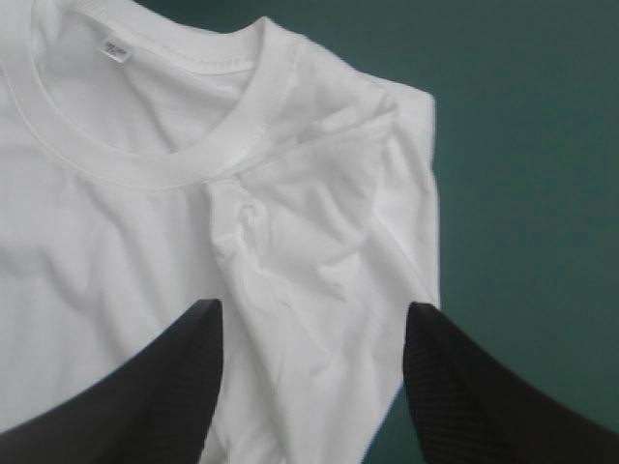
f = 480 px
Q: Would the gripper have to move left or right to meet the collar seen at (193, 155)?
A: Left.
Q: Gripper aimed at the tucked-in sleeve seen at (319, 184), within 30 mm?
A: Yes.
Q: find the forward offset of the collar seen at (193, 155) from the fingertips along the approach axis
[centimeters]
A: 17.5 cm.
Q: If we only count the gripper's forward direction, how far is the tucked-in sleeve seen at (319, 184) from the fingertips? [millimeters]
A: 172 mm.
